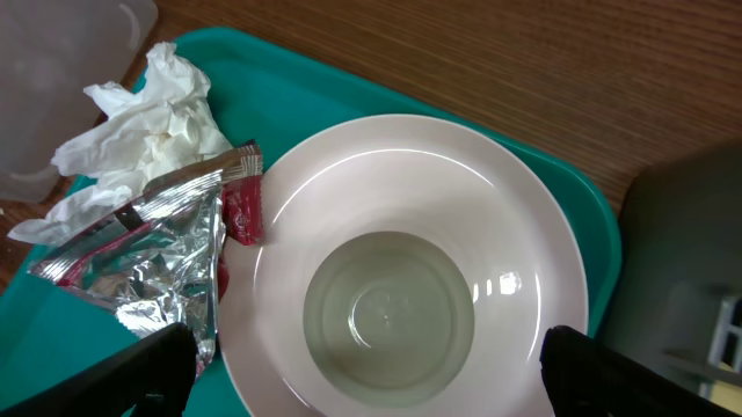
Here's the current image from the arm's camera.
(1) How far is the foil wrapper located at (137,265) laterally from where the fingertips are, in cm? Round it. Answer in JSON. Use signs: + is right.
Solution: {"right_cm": -11}
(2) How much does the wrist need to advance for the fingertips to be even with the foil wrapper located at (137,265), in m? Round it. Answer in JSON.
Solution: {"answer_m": 0.08}
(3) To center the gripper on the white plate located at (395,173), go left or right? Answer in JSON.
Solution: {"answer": "right"}
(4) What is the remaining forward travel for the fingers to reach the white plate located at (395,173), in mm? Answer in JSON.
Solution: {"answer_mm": 132}
